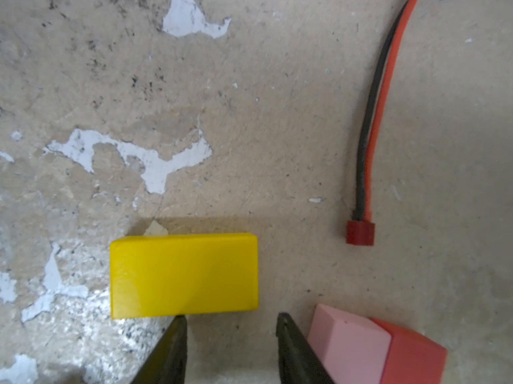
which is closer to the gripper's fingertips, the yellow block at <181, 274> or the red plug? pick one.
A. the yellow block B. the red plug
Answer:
A. the yellow block
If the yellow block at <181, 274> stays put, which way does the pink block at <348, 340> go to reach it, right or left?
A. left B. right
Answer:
A. left
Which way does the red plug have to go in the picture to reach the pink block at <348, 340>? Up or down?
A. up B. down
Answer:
B. down
